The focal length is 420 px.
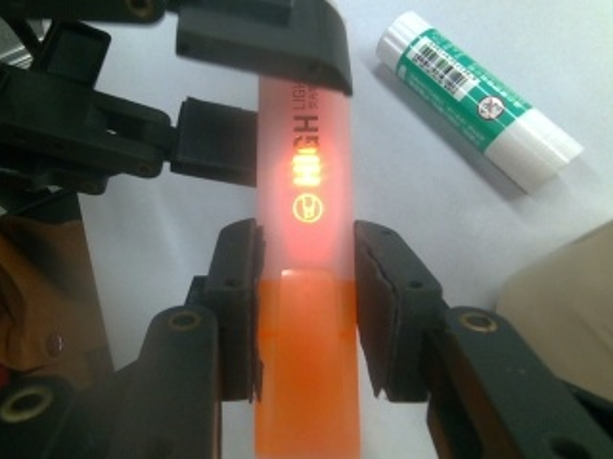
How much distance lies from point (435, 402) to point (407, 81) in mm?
162

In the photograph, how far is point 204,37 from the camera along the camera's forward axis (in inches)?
3.15

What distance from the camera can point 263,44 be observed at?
0.273 feet

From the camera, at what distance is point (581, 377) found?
0.399 ft

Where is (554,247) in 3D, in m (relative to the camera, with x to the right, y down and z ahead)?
(0.102, 0.008, 0.181)

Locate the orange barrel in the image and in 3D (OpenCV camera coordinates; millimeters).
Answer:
(307, 381), at (0, 29, 79)

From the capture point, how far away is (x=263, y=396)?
79 mm

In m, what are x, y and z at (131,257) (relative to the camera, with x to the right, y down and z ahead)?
(-0.082, 0.013, 0.187)

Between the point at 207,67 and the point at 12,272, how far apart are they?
0.184 m

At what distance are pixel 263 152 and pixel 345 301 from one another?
37 mm

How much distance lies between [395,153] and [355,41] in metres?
0.069

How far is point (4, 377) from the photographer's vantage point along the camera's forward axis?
23.4cm

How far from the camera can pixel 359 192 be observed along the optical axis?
0.632ft

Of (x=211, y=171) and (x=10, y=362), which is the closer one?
(x=211, y=171)

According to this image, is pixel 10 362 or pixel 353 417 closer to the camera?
pixel 353 417

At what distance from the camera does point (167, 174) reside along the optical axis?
7.87 inches

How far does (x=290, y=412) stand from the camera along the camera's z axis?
0.078 m
